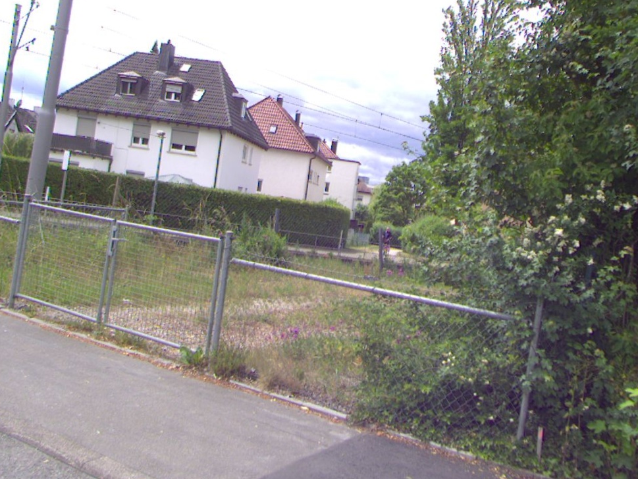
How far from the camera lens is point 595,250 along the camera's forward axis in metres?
4.78

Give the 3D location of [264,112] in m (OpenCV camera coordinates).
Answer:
(-4.78, -10.72, 56.99)

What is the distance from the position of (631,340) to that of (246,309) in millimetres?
5138

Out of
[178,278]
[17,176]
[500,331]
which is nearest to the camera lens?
[500,331]

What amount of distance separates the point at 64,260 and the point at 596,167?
737cm

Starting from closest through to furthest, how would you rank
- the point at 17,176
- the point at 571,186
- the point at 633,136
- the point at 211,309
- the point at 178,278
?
the point at 633,136 → the point at 571,186 → the point at 211,309 → the point at 178,278 → the point at 17,176

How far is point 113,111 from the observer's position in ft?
133

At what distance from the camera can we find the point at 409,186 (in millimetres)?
70663

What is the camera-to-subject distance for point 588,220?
4219mm

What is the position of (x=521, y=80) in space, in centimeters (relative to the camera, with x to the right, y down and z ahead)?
(143, -108, 452)

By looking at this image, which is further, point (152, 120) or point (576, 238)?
point (152, 120)

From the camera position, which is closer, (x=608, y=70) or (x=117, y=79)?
(x=608, y=70)

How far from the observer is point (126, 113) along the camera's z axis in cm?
4056

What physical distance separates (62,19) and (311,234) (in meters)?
22.2

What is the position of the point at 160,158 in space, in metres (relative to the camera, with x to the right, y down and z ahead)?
(-9.85, -4.91, 40.79)

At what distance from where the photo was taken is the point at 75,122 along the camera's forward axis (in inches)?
1637

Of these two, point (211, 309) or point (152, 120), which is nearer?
point (211, 309)

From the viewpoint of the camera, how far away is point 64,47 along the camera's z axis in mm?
13145

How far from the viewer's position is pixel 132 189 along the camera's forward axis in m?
29.0

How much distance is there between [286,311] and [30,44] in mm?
14840

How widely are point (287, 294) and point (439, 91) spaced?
3371cm

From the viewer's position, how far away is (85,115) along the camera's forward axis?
136 feet

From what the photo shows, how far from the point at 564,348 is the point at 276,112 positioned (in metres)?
54.1
